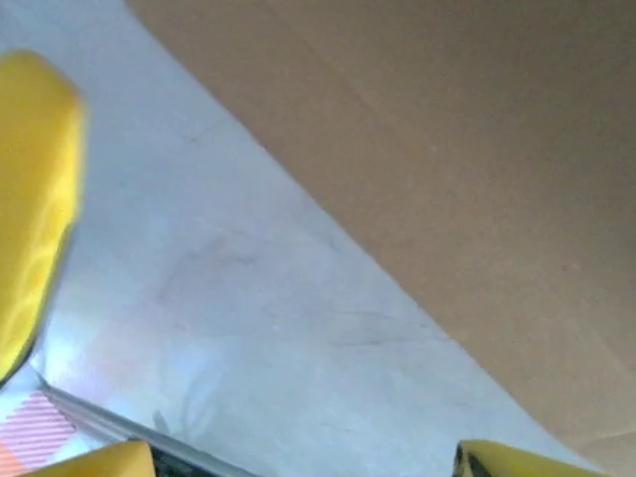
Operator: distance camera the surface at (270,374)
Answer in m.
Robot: 0.299 m from the camera.
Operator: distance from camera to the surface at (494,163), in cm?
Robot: Maybe 14.5 cm.
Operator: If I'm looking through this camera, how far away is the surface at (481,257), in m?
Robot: 0.167 m from the camera.
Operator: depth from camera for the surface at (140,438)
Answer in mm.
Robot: That's 558 mm.
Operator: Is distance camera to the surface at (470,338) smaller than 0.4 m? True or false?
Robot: True.
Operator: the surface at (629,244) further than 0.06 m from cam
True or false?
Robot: True.
